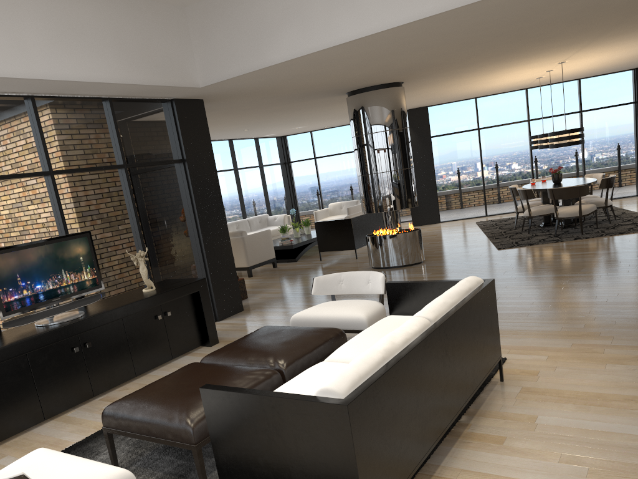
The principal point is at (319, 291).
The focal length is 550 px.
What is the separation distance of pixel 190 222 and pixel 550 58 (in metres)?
5.83

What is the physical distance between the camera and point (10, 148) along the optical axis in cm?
498

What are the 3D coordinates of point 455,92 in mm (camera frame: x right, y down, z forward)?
(2677, -3922, 10816)

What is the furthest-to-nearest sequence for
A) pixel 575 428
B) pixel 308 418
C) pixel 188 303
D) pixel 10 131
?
pixel 188 303 → pixel 10 131 → pixel 575 428 → pixel 308 418

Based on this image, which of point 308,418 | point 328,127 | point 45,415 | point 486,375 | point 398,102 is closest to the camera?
point 308,418

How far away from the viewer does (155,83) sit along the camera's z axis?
18.1 feet

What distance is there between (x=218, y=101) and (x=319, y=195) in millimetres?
7890

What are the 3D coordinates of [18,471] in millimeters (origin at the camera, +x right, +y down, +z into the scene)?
(-1469, 873, 2687)

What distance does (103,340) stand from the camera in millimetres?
4945

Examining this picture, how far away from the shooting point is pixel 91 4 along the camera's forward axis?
494cm

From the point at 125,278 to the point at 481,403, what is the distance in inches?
159

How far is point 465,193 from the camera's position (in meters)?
13.1

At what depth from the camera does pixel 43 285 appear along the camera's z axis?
4711 mm

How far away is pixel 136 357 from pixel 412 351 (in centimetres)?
342

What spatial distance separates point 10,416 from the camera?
4260 mm

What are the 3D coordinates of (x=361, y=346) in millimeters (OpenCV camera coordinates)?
(274, 348, 3533)

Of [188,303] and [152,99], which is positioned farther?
[152,99]

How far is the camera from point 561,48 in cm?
739

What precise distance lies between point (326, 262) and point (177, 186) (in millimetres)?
4158

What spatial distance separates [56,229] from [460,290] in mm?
3969

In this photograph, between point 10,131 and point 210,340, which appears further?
point 210,340

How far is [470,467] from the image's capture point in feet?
9.56

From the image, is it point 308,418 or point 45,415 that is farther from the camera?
point 45,415
